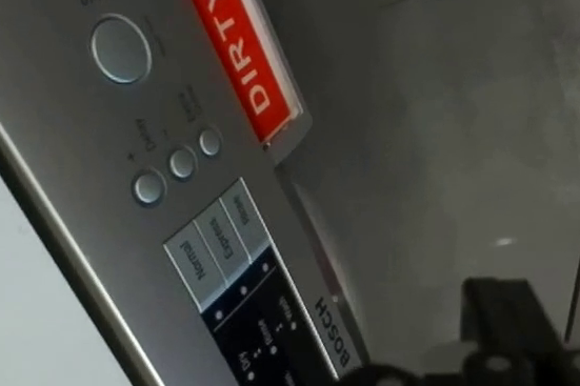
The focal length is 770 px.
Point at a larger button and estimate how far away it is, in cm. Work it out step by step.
Pixel: (122, 56)
Edge pixels: (104, 17), (136, 81)
Size in the image = sqrt((136 - 104)^2 + (81 - 17)^2) = 72 px
True size ≈ 2.1 cm
Distance from the camera = focal length * true size / size in the image = 770 * 2.1 / 72 = 22.5 cm
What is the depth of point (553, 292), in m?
1.096
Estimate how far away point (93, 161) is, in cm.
23.4
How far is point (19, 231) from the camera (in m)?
0.214
